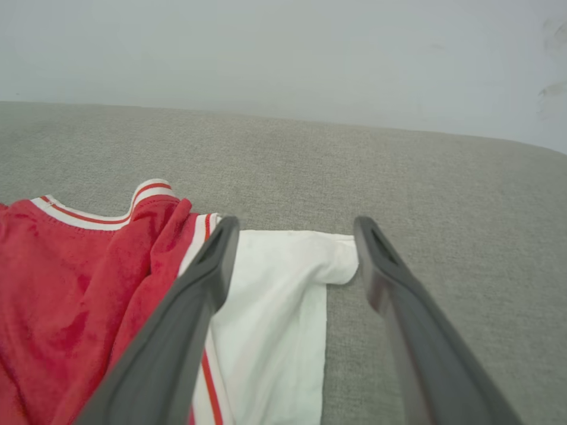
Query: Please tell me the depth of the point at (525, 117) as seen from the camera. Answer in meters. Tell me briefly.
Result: The point at (525, 117) sits about 0.483 metres away.
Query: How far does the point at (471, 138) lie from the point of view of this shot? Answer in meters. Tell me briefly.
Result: The camera is 0.375 metres from the point at (471, 138).
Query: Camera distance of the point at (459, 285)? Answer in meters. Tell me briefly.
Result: The point at (459, 285) sits about 0.193 metres away.
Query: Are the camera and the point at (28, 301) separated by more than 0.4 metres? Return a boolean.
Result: False
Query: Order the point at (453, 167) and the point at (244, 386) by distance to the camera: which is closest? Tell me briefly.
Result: That's the point at (244, 386).
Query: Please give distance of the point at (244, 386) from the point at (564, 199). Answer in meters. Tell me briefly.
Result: roughly 0.334 metres
